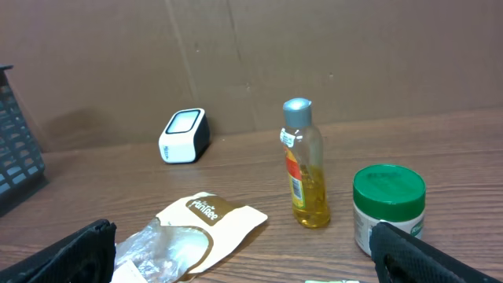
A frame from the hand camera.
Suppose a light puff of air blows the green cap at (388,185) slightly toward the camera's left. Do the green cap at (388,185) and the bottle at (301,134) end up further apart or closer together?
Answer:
Closer together
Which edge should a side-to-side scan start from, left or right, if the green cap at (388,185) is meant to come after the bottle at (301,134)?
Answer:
Left
